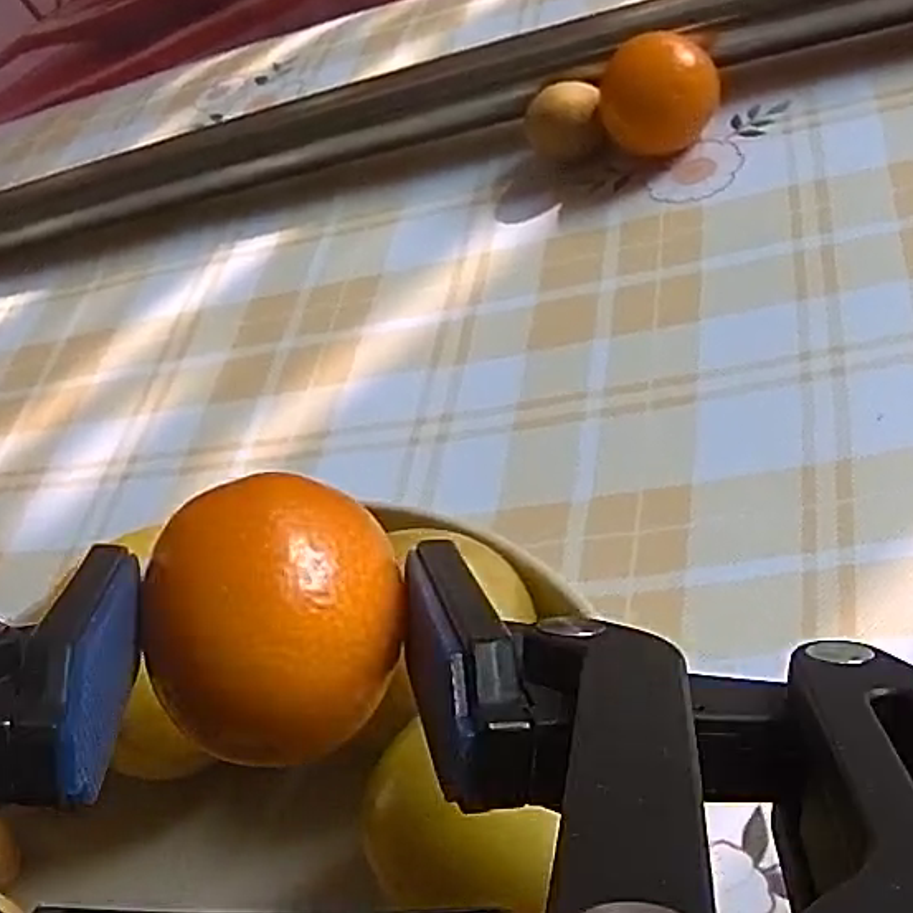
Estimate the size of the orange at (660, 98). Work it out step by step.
Actual span ≈ 3.7 cm
Endpoints: (660, 33), (660, 157)
Apparent span = 157 − 33 = 124 px
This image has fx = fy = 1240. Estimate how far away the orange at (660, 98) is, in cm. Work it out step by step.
Depth = focal length × actual span / apparent span = 1240 × 3.7 / 124 = 37.0 cm
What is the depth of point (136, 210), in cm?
47.9
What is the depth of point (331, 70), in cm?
52.3
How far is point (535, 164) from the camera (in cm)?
39.0
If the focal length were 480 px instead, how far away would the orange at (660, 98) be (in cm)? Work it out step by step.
Depth = focal length × actual span / apparent span = 480 × 3.7 / 124 = 14.3 cm
